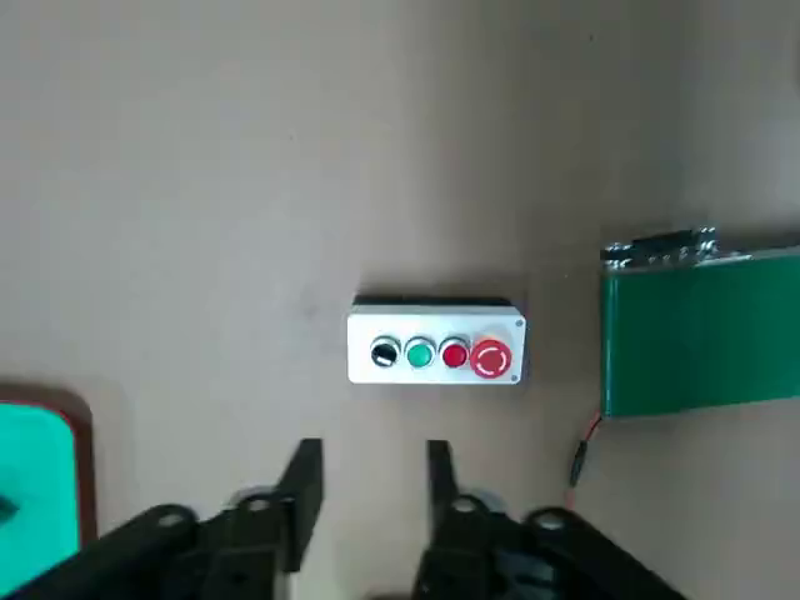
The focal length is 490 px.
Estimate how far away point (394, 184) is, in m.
0.49
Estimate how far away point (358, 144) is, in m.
0.48
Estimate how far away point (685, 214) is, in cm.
50.2
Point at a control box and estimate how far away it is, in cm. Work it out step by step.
Location: (436, 343)
Endpoints: (347, 339), (524, 343)
Size in pixels = sqrt((524 - 347)^2 + (343 - 339)^2) = 177 px
Real size: about 17.0 cm
Distance = focal length * real size / size in pixels = 490 * 17.0 / 177 = 47.1 cm
